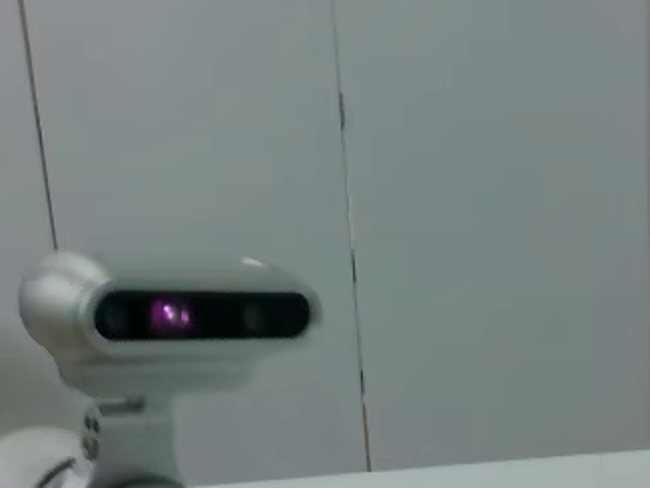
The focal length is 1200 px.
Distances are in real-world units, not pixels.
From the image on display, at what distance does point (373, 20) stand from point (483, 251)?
0.875 feet

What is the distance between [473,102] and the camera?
48.97 inches

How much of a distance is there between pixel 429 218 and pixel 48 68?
42.7 cm

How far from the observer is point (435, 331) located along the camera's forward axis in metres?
1.319

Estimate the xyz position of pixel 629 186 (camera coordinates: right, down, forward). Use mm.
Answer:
(314, -60, 1249)

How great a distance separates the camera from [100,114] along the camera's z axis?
1290 millimetres

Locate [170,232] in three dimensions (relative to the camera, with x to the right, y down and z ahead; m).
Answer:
(-0.168, -0.013, 1.321)

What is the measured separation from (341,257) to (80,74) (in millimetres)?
332

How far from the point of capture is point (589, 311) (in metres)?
1.289

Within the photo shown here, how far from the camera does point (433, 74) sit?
1241 millimetres

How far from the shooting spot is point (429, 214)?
1.279 meters

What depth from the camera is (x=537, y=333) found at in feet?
4.277

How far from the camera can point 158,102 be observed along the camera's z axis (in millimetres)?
1277

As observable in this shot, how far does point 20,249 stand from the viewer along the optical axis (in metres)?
1.355

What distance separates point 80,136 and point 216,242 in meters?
0.180

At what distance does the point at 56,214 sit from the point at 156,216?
0.366 ft

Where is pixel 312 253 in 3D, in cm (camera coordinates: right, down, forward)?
(-1.4, 1.1, 130.2)

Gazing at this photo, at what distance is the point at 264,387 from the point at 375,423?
0.133m
